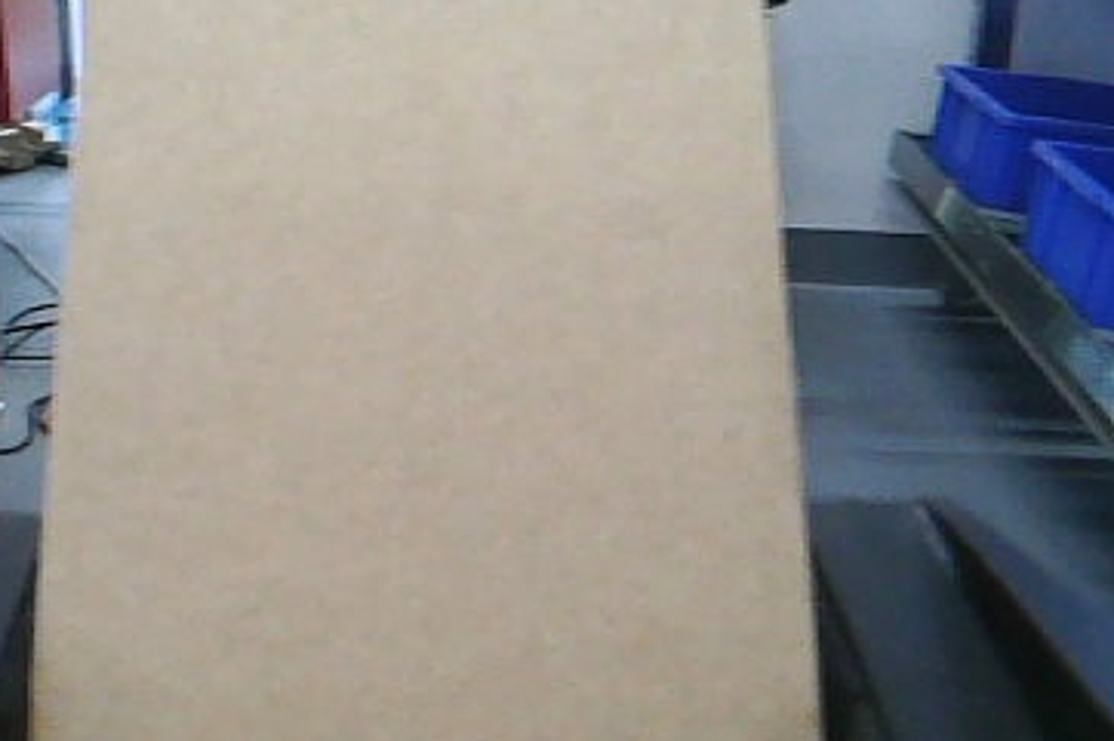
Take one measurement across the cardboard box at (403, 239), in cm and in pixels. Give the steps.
Actual size ≈ 4.2 cm
Edges: (72, 239), (780, 239)
Size in the image = 780 - 72 = 708 px
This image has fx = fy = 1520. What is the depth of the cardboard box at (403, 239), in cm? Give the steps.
Depth = focal length × actual size / size in the image = 1520 × 4.2 / 708 = 9.0 cm
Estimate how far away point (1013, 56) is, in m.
2.578
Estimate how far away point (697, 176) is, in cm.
9.2
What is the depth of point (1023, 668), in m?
0.085
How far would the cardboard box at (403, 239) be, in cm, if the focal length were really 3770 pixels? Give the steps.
Depth = focal length × actual size / size in the image = 3770 × 4.2 / 708 = 22.4 cm
